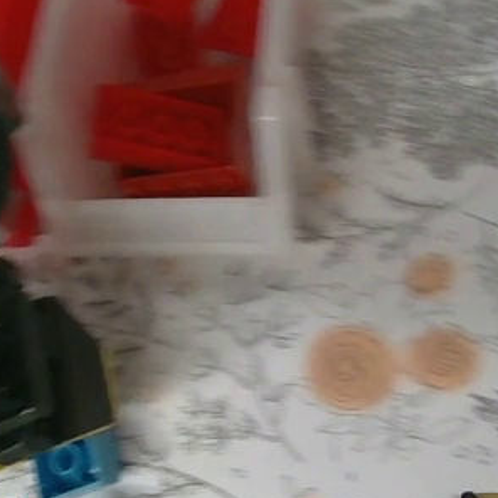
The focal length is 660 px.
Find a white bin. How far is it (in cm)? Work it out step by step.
Location: (180, 224)
Opposite edges: (29, 67), (297, 63)
Span in pixels = sqrt((297 - 29)^2 + (67 - 63)^2) = 268 px
True span: about 12.2 cm
Depth = focal length * true span / span in pixels = 660 * 12.2 / 268 = 30.0 cm
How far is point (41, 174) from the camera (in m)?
0.291
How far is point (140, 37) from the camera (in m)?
0.349
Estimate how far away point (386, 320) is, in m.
0.298
